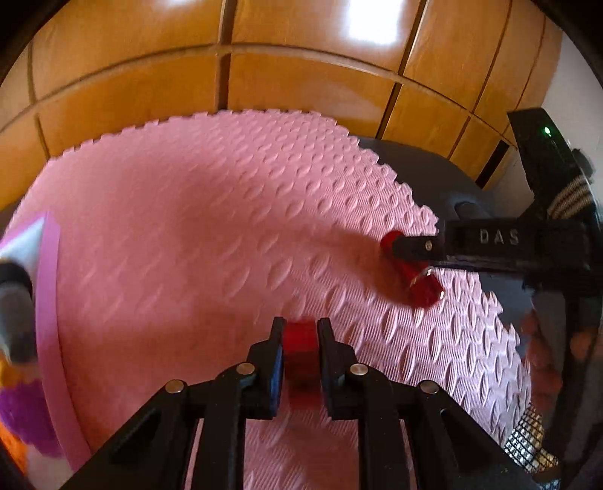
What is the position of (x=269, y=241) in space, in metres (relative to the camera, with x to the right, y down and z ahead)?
(-0.024, -0.017, 0.182)

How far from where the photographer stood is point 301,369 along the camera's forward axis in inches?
3.87

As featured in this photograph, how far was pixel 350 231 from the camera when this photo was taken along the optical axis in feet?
0.68

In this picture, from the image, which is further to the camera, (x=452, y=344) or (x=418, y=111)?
(x=418, y=111)

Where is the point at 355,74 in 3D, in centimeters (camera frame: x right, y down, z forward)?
(11.8, -39.9, 36.0)

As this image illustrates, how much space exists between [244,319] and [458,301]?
0.619 feet

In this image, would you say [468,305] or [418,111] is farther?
[418,111]

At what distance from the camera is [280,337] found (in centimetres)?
10.0

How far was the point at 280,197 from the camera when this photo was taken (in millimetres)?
217

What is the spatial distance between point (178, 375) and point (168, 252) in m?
0.09

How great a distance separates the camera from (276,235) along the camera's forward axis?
187mm

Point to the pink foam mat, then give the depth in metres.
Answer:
(189,233), 0.171 metres

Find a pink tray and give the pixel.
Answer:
(47, 302)

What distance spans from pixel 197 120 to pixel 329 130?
23.0 centimetres

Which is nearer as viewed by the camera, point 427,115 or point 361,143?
point 361,143

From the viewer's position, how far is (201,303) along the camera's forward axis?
14.0cm

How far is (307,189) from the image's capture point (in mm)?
232

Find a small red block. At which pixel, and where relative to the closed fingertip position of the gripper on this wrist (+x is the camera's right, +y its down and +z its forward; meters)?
(299, 348), offset (0.000, 0.002, -0.034)

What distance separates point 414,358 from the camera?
14.2cm

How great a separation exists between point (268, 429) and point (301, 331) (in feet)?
0.20
